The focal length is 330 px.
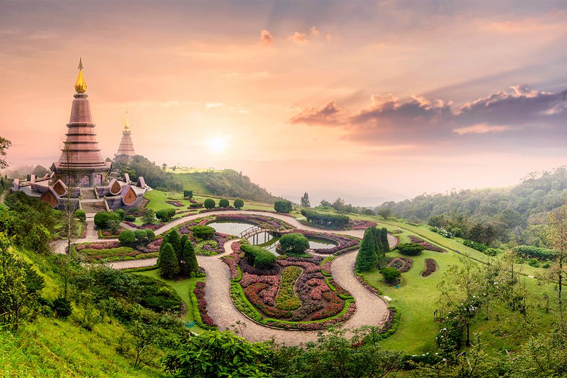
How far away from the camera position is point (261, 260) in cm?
2848

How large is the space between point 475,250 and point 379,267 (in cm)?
1392

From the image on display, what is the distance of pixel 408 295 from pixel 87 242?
29.6 metres

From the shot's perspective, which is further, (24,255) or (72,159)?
(72,159)

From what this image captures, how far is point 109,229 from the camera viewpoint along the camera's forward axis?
36188 millimetres

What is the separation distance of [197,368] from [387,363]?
696 centimetres

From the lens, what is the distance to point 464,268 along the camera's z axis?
2075 cm

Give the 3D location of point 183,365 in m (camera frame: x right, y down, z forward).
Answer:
(-2.62, 4.66, 8.58)

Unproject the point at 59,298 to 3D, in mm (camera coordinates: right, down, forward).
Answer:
(-8197, 4031, 11945)

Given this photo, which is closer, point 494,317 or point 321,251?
point 494,317

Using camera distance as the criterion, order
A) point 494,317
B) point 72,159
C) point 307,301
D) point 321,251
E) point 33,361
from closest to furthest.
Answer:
point 33,361, point 494,317, point 307,301, point 321,251, point 72,159

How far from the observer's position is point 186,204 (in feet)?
177

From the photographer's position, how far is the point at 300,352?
13008mm

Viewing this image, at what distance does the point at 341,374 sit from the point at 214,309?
1296 centimetres

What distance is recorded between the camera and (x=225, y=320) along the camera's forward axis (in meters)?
20.8

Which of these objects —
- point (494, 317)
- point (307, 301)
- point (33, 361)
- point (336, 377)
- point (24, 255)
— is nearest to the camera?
point (33, 361)

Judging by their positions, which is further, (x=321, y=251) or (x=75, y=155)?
(x=75, y=155)

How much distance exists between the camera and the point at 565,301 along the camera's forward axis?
19.4m

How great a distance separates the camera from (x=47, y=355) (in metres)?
8.05

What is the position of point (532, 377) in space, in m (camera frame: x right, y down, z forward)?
(7.66, 5.80, 10.02)

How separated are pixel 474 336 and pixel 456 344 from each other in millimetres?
6414

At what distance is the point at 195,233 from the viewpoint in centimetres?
3634

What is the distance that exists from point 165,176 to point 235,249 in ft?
151
